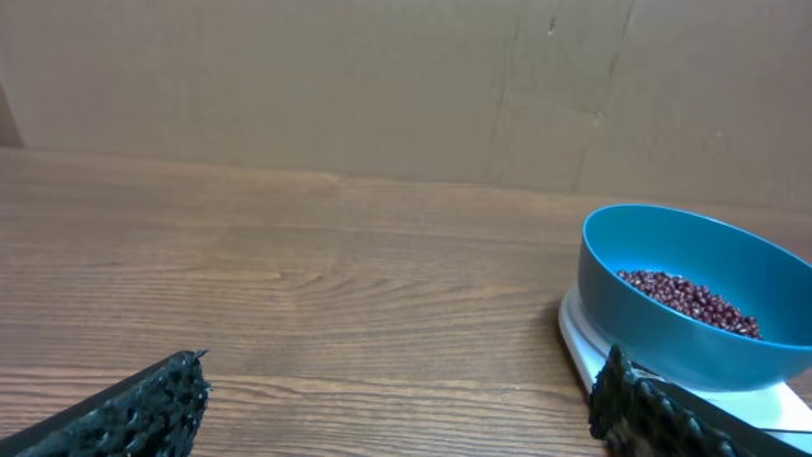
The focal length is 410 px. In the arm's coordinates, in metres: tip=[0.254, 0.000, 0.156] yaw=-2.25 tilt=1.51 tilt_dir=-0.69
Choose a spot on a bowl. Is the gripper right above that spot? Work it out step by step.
Bowl: at (641, 236)
Spot straight below the gripper: below the picture
Offset right in the picture ≈ 0.223 m
Offset up in the picture ≈ 0.252 m
Picture right, in the arm's axes = (cos(yaw), sin(yaw)) = (cos(-2.25), sin(-2.25)) = (-0.628, -0.778)
Picture up, in the arm's axes = (-sin(yaw), cos(yaw)) = (0.778, -0.628)
Move = offset right × picture right + offset up × picture up = 0.223 × (-0.628, -0.778) + 0.252 × (0.778, -0.628) = (0.056, -0.332) m
New position = tip + move = (0.254, 0.000) + (0.056, -0.332) = (0.310, -0.332) m
Distance to move = √(0.056² + (-0.332)²) = 0.337 m
Lined up (within 0.02 m)? 0.337 ≥ 0.02, so no
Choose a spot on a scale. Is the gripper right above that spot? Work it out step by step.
Scale: at (770, 408)
Spot straight below the gripper: below the picture
Offset right in the picture ≈ 0.269 m
Offset up in the picture ≈ 0.117 m
Picture right, in the arm's axes = (cos(yaw), sin(yaw)) = (cos(-2.25), sin(-2.25)) = (-0.628, -0.778)
Picture up, in the arm's axes = (-sin(yaw), cos(yaw)) = (0.778, -0.628)
Move = offset right × picture right + offset up × picture up = 0.269 × (-0.628, -0.778) + 0.117 × (0.778, -0.628) = (-0.078, -0.283) m
New position = tip + move = (0.254, 0.000) + (-0.078, -0.283) = (0.176, -0.283) m
Distance to move = √((-0.078)² + (-0.283)²) = 0.294 m
Lined up (within 0.02 m)? 0.294 ≥ 0.02, so no
